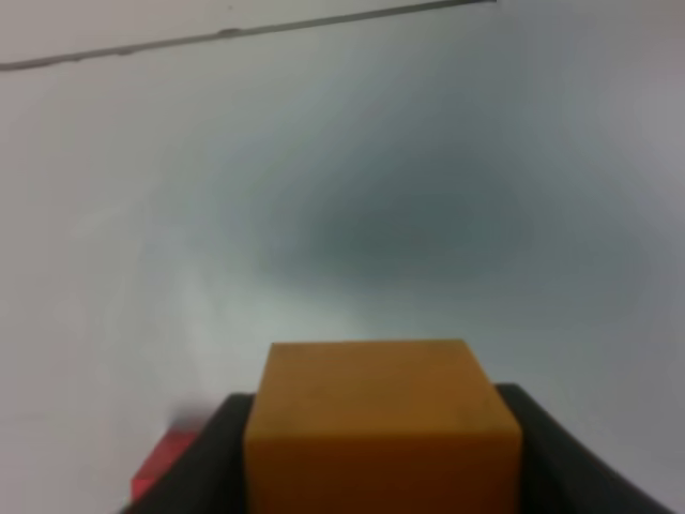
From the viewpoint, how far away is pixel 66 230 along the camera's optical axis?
24.6 cm

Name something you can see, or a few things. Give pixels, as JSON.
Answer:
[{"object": "loose orange cube", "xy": [380, 429]}]

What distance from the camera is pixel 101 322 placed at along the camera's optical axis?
247 mm

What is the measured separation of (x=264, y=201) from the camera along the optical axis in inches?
9.22

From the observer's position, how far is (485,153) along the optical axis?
0.747ft

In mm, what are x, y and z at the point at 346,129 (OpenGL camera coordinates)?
(2, 47, -230)

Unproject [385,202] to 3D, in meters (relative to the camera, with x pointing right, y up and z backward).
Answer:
(0.016, 0.021, -0.231)

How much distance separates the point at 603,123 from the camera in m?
0.225

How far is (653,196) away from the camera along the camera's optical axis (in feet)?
0.742

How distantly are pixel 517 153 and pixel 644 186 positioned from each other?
1.78 inches

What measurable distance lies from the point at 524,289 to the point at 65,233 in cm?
17.2

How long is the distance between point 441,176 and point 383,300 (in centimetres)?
4.9

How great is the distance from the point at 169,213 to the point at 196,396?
70mm

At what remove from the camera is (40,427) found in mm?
253

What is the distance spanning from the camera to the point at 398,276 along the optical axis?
23.3 cm
